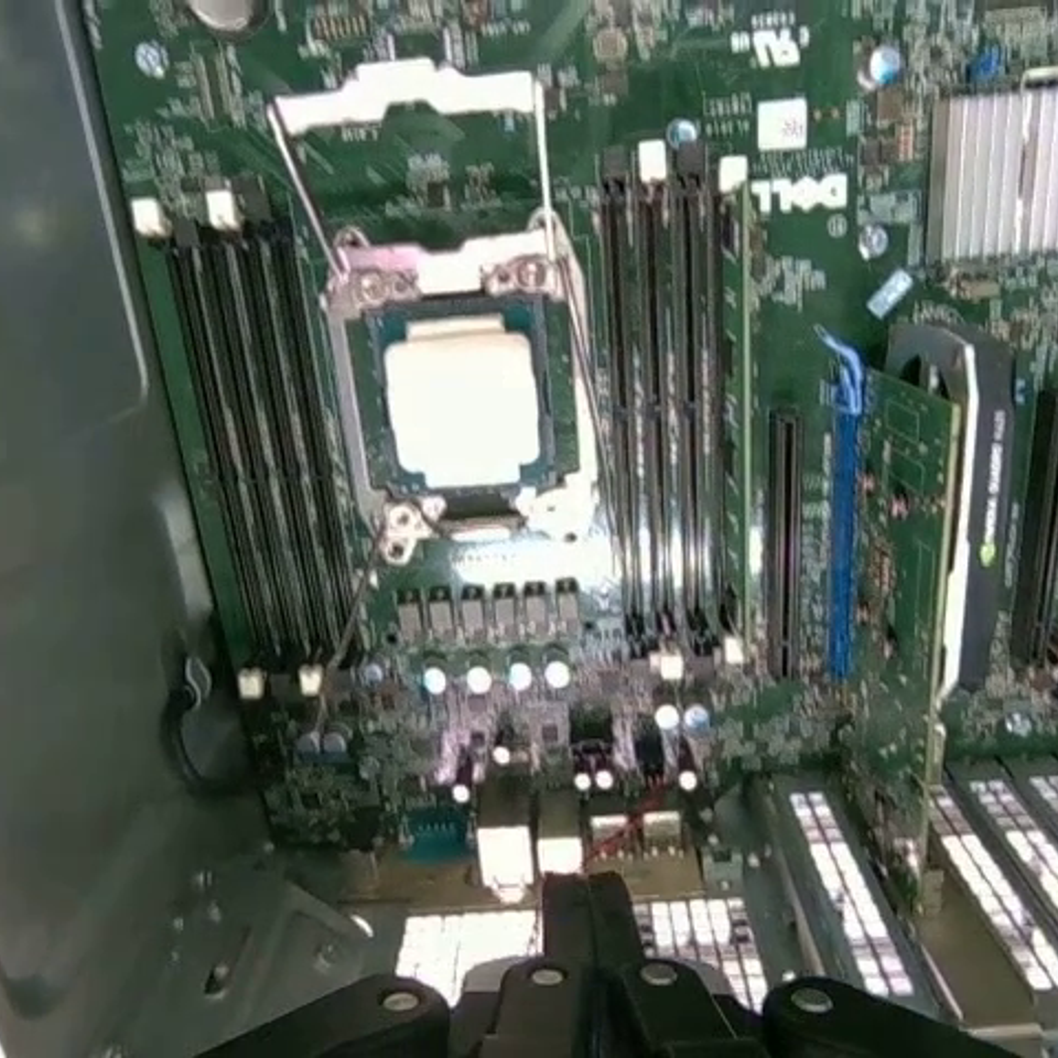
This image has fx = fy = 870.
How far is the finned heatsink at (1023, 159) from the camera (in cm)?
22.2
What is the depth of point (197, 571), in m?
0.282
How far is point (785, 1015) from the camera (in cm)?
9.8
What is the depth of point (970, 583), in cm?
20.6
